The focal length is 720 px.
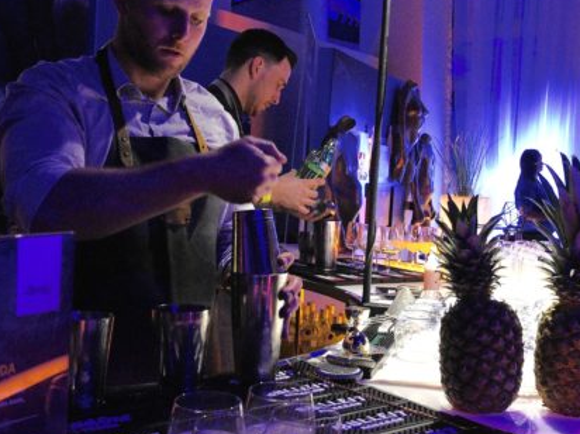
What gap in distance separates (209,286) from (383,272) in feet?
4.14

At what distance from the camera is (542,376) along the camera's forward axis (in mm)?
1307

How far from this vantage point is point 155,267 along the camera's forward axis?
1874mm

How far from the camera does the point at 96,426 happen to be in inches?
40.0

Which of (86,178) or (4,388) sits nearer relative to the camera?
(4,388)

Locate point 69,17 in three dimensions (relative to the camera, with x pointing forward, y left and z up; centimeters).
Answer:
(309, 97, 88)

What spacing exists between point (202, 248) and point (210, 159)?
58cm

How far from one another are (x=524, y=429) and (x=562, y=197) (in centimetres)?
40

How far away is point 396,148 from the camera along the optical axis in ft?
19.7

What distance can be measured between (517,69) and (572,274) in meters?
6.44

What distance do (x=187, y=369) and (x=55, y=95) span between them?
89cm

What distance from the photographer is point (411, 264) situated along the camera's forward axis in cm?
356

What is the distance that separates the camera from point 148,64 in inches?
75.4

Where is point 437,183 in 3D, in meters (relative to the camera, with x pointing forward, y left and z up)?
(7.21, -1.46, 0.33)

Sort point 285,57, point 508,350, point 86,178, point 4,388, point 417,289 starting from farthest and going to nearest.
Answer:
point 285,57 > point 417,289 > point 86,178 > point 508,350 > point 4,388

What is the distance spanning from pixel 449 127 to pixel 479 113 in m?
0.34

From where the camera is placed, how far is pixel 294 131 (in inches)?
193

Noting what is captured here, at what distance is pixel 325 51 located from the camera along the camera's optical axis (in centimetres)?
510

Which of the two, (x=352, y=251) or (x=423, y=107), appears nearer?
(x=352, y=251)

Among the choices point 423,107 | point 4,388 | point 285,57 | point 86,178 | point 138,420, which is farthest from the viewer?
point 423,107

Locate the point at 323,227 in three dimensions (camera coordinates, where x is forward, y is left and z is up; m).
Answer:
(3.31, -0.15, -0.05)

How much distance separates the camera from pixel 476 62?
7304mm
